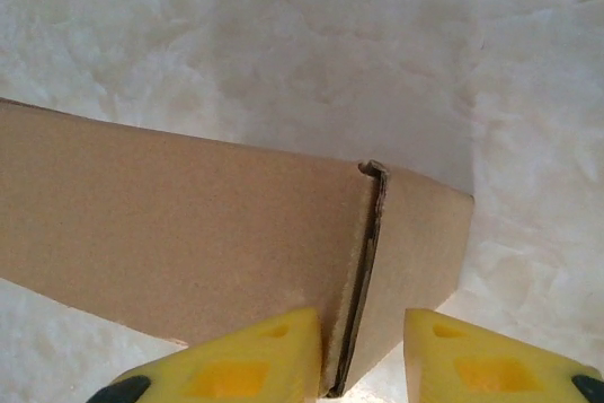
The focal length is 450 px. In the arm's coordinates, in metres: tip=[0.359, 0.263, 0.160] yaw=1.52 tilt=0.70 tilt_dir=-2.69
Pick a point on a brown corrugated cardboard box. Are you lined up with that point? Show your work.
Brown corrugated cardboard box: pixel (178, 237)
Going straight down, the gripper lands at: (363, 330)
Offset right in the picture ≈ -0.046 m
Offset up in the picture ≈ 0.019 m
Picture right, in the arm's axes = (cos(yaw), sin(yaw)) = (cos(1.52), sin(1.52)) = (0.051, 0.999)
Picture up, in the arm's axes = (-sin(yaw), cos(yaw)) = (-0.999, 0.051)
Move = offset right × picture right + offset up × picture up = -0.046 × (0.051, 0.999) + 0.019 × (-0.999, 0.051) = (-0.021, -0.045) m
Goal = tip + move = (0.359, 0.263) + (-0.021, -0.045) = (0.338, 0.218) m
Length of the move = √((-0.021)² + (-0.045)²) = 0.050 m
Lined up (within 0.02 m)? 0.050 ≥ 0.02, so no
